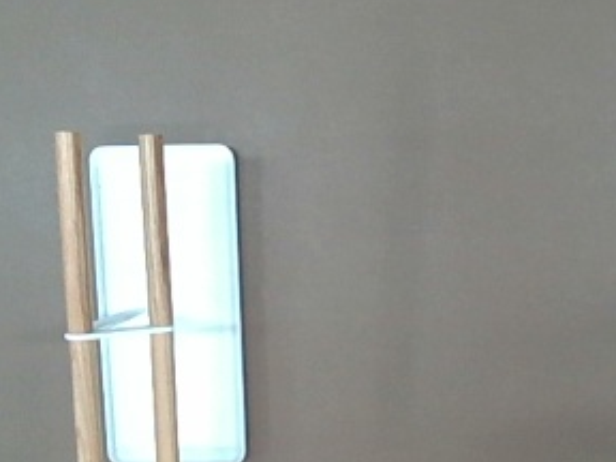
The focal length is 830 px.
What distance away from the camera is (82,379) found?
1.686 ft

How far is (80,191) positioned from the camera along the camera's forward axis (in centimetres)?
51.0

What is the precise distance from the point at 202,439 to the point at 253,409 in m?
0.046

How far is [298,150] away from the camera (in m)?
0.628

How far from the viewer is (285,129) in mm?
629

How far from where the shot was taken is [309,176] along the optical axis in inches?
24.66

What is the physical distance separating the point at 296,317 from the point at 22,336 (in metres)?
0.212

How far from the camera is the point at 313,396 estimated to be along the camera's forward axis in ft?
2.050

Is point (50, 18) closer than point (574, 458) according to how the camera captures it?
No

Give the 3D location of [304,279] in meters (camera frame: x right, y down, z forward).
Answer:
(-0.001, 0.037, 0.626)

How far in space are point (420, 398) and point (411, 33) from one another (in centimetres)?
26.8

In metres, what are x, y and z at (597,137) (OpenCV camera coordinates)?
(0.211, -0.068, 0.599)

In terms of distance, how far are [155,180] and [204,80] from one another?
137mm

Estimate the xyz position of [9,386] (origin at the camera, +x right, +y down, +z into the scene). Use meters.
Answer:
(-0.229, 0.121, 0.655)

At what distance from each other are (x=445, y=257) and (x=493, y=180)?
0.216 ft

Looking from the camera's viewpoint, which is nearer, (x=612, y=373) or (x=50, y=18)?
(x=612, y=373)

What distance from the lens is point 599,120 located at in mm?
599

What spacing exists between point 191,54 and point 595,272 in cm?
33.6

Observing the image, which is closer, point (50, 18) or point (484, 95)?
point (484, 95)

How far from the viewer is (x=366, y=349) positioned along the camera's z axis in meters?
0.620

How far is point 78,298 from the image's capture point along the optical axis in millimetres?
511
